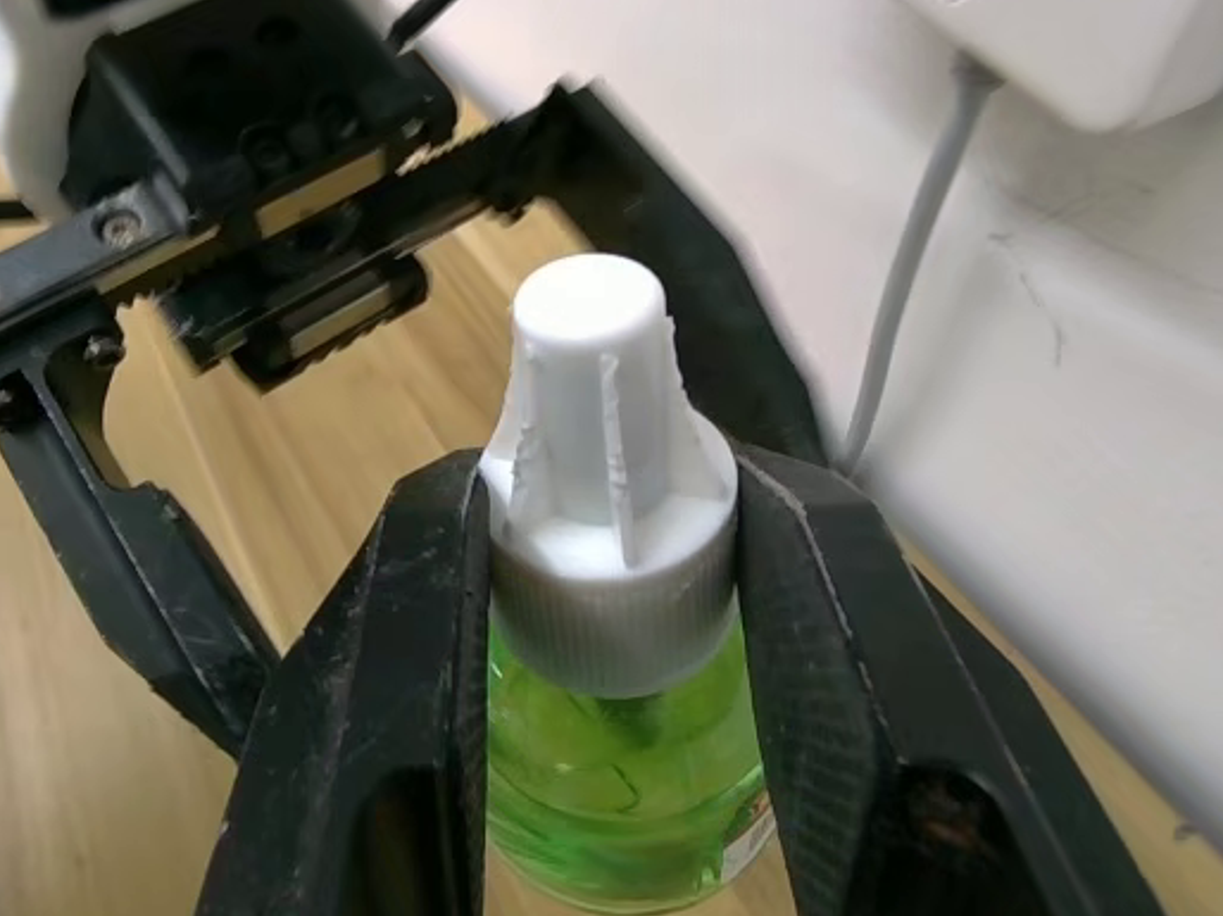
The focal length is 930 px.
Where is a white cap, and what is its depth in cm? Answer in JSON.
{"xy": [610, 477], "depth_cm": 8.1}
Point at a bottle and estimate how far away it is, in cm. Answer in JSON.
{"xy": [626, 786], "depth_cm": 10.1}
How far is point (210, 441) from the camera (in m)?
0.402
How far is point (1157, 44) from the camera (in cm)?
16.2
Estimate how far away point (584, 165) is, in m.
0.153
